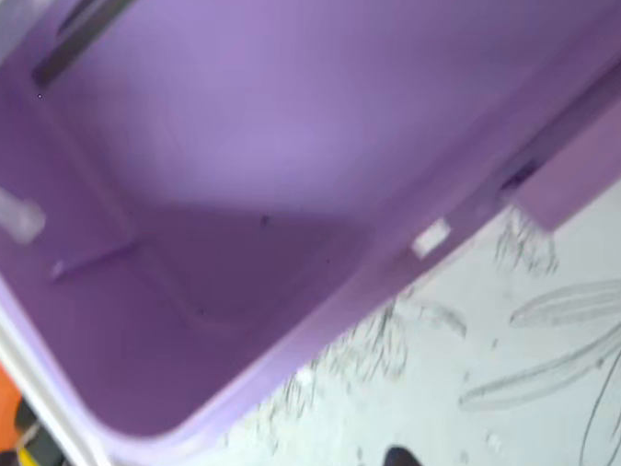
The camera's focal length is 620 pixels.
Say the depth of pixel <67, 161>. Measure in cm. 21.1 centimeters
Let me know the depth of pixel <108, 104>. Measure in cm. 21.3 centimeters
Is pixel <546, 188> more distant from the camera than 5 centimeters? Yep
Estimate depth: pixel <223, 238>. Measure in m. 0.216 meters
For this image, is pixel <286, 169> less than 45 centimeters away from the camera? Yep
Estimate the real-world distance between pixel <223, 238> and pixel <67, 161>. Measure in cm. 6.2 centimeters
